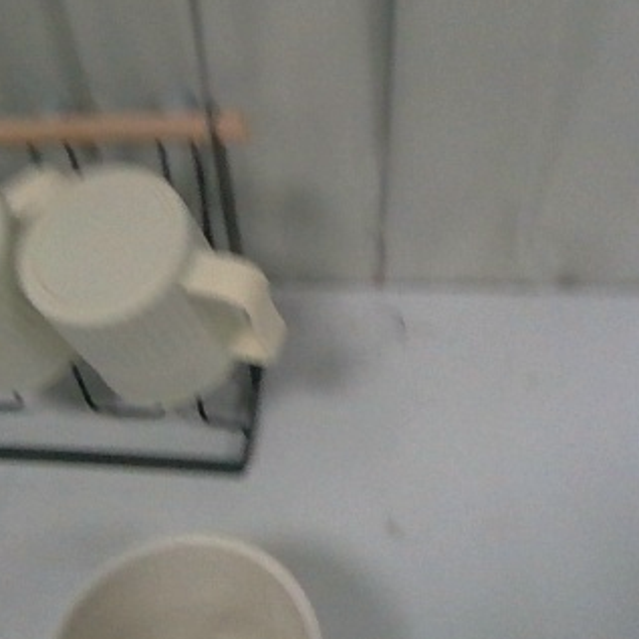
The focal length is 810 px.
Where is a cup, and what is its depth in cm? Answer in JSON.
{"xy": [188, 623], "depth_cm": 30.9}
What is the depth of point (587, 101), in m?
0.401
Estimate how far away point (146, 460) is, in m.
0.412
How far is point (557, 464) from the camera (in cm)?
38.4
